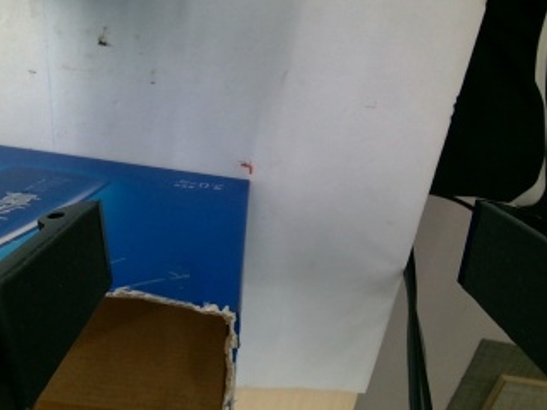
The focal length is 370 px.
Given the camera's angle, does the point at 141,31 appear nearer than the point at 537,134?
Yes

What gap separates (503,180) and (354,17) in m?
0.247

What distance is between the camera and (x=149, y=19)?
248 millimetres

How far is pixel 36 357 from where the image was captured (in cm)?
6.4

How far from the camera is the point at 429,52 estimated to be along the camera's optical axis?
0.263m

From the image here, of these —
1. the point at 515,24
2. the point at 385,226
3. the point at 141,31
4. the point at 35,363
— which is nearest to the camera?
the point at 35,363

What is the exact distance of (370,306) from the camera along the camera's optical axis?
336 mm

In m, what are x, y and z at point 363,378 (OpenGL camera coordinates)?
(0.087, -0.169, -0.366)

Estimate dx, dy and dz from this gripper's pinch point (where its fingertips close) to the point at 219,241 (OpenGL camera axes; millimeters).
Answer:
(-30, -11, -72)

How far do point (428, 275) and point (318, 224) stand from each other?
2.797 feet

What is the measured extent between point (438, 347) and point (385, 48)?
1109 mm

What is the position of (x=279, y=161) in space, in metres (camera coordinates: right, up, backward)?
(0.004, 0.033, -0.287)

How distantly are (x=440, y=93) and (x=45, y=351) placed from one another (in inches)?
11.19

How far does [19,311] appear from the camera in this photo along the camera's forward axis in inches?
2.36

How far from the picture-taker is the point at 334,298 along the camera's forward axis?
0.332 meters

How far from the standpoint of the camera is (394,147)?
0.286 m

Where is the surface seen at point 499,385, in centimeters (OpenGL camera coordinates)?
(69.6, -55.6, -117.7)

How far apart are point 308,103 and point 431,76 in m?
0.088

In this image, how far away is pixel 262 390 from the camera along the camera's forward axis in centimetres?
37.3

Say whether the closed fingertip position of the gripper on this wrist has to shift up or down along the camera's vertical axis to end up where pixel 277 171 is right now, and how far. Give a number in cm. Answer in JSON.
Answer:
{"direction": "up", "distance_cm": 3.3}

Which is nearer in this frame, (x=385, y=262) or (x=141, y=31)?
(x=141, y=31)

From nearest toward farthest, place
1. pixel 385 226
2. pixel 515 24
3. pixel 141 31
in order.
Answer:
pixel 141 31, pixel 385 226, pixel 515 24

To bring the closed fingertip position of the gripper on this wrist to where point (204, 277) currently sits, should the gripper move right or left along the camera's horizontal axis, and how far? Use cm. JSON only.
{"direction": "left", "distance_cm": 3.2}

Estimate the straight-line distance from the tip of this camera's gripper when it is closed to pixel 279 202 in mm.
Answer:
185

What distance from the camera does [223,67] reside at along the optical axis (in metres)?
0.261

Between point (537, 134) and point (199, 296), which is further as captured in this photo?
point (537, 134)

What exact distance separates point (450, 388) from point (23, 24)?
1.392 meters
